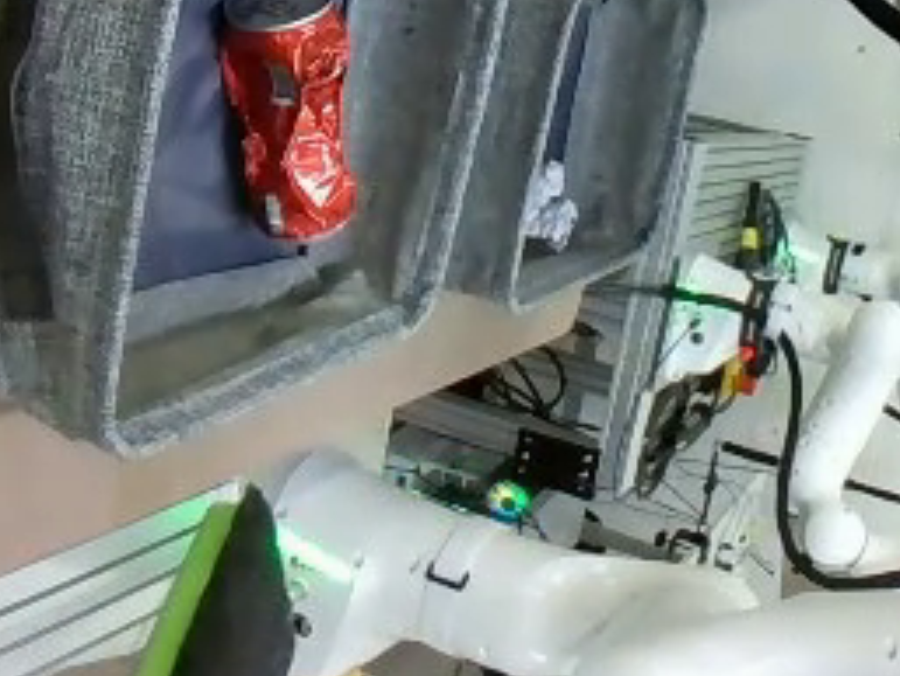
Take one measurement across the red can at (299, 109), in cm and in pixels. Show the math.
True size ≈ 5.0 cm
Edges: (238, 112), (343, 107)
Size in pixels = sqrt((343 - 238)^2 + (112 - 107)^2) = 105 px
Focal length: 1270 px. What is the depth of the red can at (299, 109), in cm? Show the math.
Distance = focal length * true size / size in pixels = 1270 * 5.0 / 105 = 60.5 cm
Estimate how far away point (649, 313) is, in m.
1.987
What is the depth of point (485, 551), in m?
0.965
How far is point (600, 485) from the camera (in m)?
2.100
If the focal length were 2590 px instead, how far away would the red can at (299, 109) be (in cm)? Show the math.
Distance = focal length * true size / size in pixels = 2590 * 5.0 / 105 = 123.3 cm
